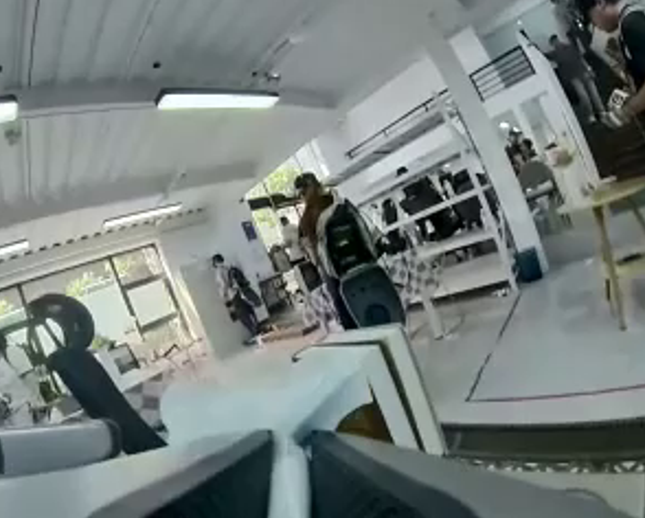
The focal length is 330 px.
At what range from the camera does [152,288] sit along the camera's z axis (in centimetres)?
449.3

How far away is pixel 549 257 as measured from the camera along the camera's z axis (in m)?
3.147

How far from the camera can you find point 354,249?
183.8 centimetres

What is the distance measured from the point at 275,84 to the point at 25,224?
3.220m

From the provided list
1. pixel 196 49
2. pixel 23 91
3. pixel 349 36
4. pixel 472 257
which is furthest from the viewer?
pixel 472 257

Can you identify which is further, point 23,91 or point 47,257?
point 47,257

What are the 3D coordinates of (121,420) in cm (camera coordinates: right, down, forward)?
(-44.8, 36.2, 62.0)

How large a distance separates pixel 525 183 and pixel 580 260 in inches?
40.70

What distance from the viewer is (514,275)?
3010 millimetres

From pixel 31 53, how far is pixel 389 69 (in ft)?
11.156

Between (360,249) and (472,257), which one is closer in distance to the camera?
(360,249)

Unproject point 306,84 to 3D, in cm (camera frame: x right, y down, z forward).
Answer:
(-16.4, -192.3, 341.6)

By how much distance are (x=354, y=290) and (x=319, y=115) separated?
10.281 feet

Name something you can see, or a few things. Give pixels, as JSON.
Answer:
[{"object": "box", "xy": [374, 378]}]

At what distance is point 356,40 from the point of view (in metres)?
2.938

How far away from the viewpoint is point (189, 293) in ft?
14.795

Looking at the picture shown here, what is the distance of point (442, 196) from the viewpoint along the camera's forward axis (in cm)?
348.2

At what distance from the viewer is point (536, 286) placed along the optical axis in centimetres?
273.3
